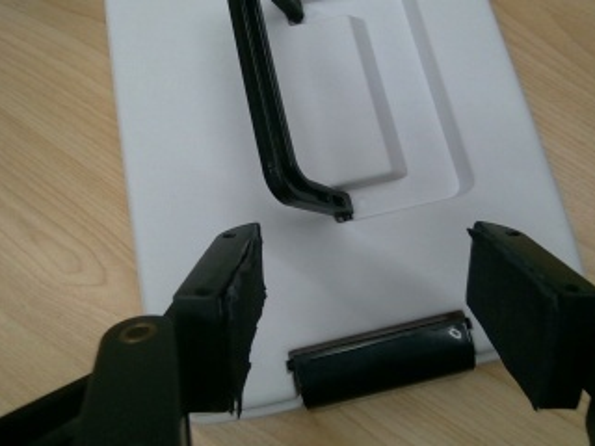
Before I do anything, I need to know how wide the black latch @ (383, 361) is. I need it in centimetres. About 2.1 centimetres
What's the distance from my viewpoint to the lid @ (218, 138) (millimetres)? About 182 millimetres
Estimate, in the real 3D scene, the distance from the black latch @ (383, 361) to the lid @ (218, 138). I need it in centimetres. About 11.9 centimetres
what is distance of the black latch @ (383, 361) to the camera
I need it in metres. About 0.155 metres
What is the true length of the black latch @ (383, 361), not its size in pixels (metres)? About 0.070 metres
